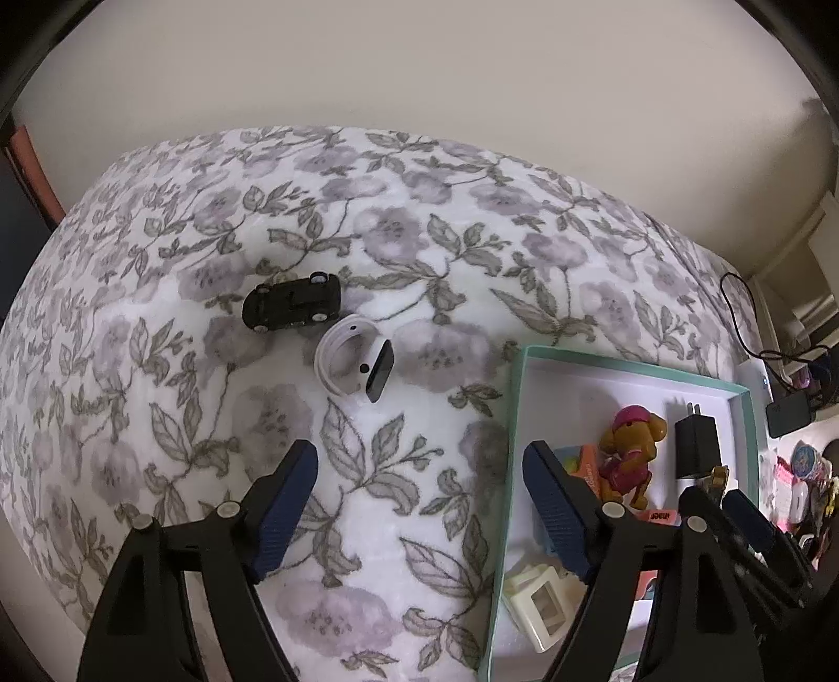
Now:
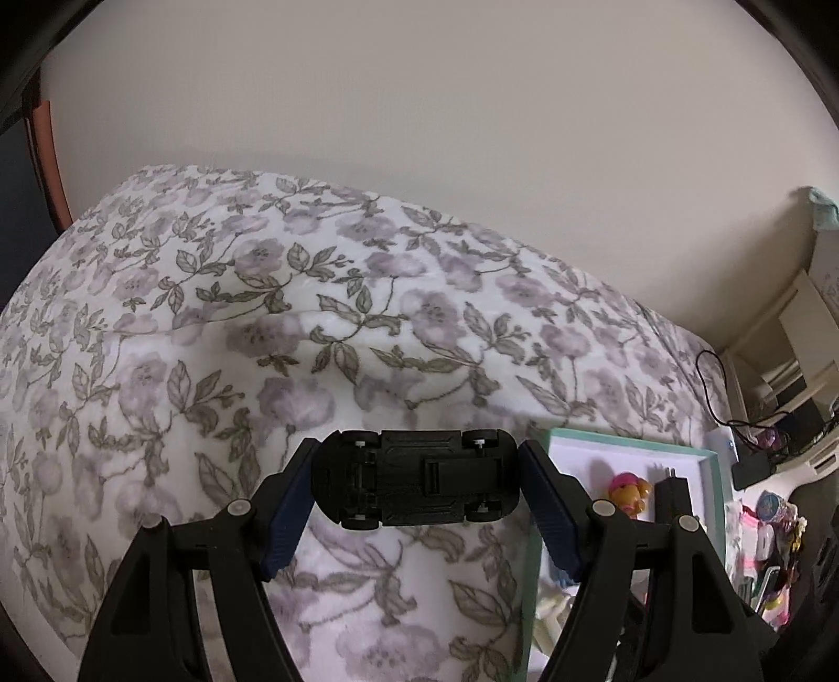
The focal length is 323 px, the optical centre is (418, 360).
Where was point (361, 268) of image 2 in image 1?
[315, 196]
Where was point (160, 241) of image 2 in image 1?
[132, 215]
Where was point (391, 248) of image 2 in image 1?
[350, 173]
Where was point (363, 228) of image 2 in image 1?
[322, 159]
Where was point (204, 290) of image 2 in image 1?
[165, 249]
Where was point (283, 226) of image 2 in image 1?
[243, 174]
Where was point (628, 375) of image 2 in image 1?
[638, 290]
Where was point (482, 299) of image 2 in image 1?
[450, 210]
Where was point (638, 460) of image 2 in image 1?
[652, 392]
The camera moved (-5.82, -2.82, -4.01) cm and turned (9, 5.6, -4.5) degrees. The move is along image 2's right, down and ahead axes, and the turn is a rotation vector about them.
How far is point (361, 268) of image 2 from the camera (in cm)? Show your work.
Match in image 1: (315, 196)
Lens distortion: too large to triangulate
Depth ≈ 33.4 cm
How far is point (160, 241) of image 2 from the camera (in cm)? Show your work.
Match in image 1: (132, 215)
Lens distortion: too large to triangulate
Depth ≈ 30.3 cm
